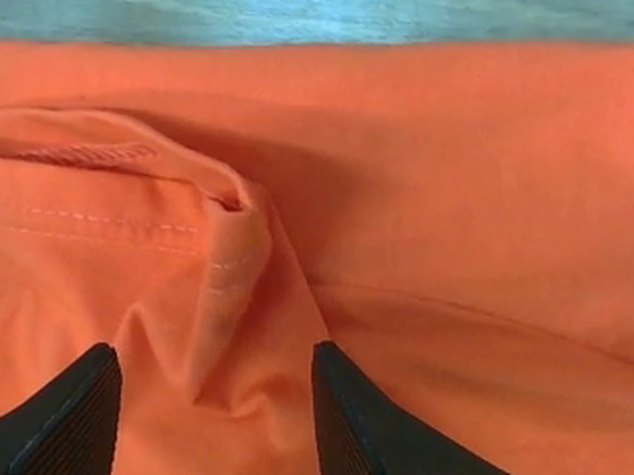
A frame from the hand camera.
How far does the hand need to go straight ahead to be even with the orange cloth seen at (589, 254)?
Approx. 0.9in.
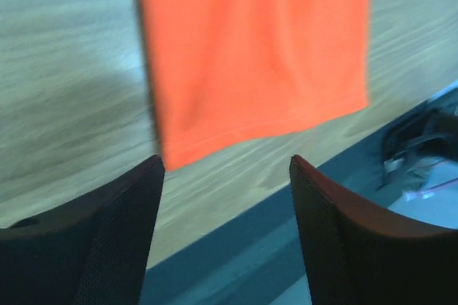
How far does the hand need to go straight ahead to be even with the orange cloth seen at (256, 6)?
Approx. 4.9in.
